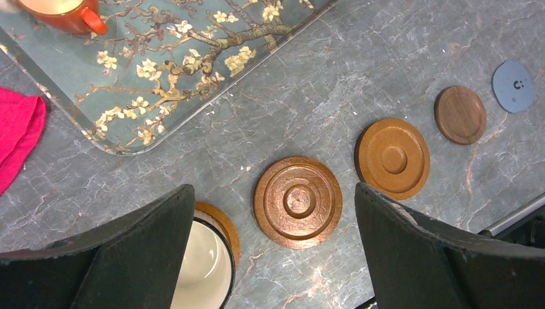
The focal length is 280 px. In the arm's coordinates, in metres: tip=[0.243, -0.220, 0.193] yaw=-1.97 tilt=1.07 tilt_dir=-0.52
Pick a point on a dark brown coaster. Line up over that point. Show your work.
Dark brown coaster: pixel (460, 112)
Going straight down, the gripper lands at: (240, 197)
Gap right in the picture: about 0.320 m
Gap up in the picture: about 0.123 m
Picture right, in the arm's axes = (cos(yaw), sin(yaw)) = (cos(-1.97), sin(-1.97)) = (-0.389, -0.921)
Picture up, in the arm's axes = (-sin(yaw), cos(yaw)) = (0.921, -0.389)
Move = gap right * picture right + gap up * picture up = 0.320 * (-0.389, -0.921) + 0.123 * (0.921, -0.389) = (-0.011, -0.343) m
New position = tip + move = (0.243, -0.220) + (-0.011, -0.343) = (0.232, -0.563) m
Distance to move = sqrt((-0.011)^2 + (-0.343)^2) = 0.343 m
Lined up already (within 0.02 m)? 0.343 >= 0.02, so no
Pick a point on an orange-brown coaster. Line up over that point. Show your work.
Orange-brown coaster: pixel (297, 196)
Going straight down, the gripper lands at: (240, 197)
Gap right in the picture: about 0.068 m
Gap up in the picture: about 0.001 m
Picture right, in the arm's axes = (cos(yaw), sin(yaw)) = (cos(-1.97), sin(-1.97)) = (-0.389, -0.921)
Picture up, in the arm's axes = (-sin(yaw), cos(yaw)) = (0.921, -0.389)
Move = gap right * picture right + gap up * picture up = 0.068 * (-0.389, -0.921) + 0.001 * (0.921, -0.389) = (-0.026, -0.063) m
New position = tip + move = (0.243, -0.220) + (-0.026, -0.063) = (0.217, -0.283) m
Distance to move = sqrt((-0.026)^2 + (-0.063)^2) = 0.068 m
Lined up already (within 0.02 m)? 0.068 >= 0.02, so no
